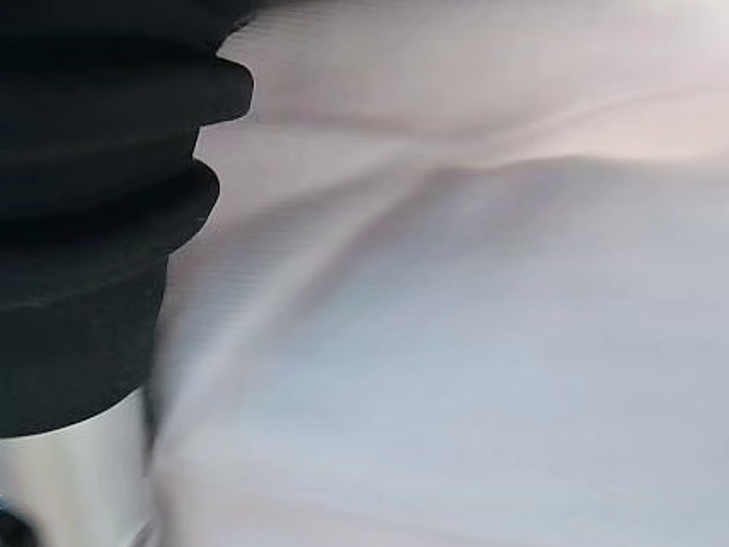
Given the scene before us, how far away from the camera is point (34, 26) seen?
0.207 ft

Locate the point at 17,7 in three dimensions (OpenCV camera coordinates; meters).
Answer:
(-0.039, -0.030, 0.059)

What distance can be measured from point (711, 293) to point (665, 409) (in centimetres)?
3.0

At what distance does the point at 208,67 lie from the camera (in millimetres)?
83

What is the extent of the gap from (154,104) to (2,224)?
0.032m

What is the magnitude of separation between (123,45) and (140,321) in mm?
48

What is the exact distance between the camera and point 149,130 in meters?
0.076

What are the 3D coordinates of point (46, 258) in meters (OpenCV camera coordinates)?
(-0.047, -0.003, 0.075)

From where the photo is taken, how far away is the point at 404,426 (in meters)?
0.121

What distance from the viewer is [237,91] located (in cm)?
8.8

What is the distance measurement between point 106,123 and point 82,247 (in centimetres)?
1.9

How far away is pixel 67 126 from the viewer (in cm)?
6.9

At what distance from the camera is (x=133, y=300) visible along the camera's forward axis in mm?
90

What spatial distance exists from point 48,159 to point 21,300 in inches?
0.91

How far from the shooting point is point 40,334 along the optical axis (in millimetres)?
86

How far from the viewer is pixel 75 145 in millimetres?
70

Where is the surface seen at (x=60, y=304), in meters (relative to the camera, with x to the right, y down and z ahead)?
(-0.049, 0.005, 0.081)
